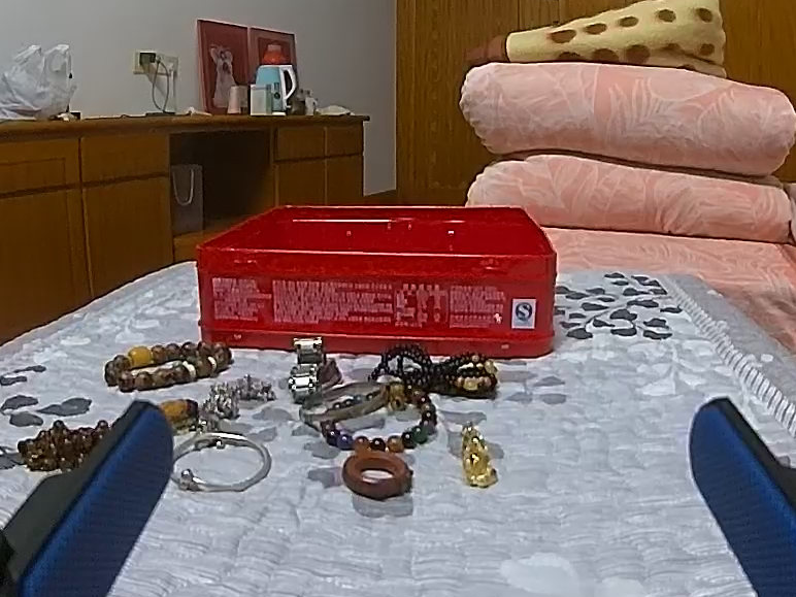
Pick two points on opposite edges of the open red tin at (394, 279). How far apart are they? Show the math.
Physical span: about 24.2 cm
Endpoints: (195, 272), (555, 285)
Span in the image = sqrt((555 - 195)^2 + (285 - 272)^2) = 360 px
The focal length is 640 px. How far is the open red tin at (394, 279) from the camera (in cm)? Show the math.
Depth = focal length * physical span / span in the image = 640 * 24.2 / 360 = 43.0 cm
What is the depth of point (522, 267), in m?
0.403
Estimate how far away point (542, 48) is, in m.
1.214
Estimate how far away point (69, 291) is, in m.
1.649
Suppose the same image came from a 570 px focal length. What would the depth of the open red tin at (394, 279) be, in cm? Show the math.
Depth = focal length * physical span / span in the image = 570 * 24.2 / 360 = 38.3 cm
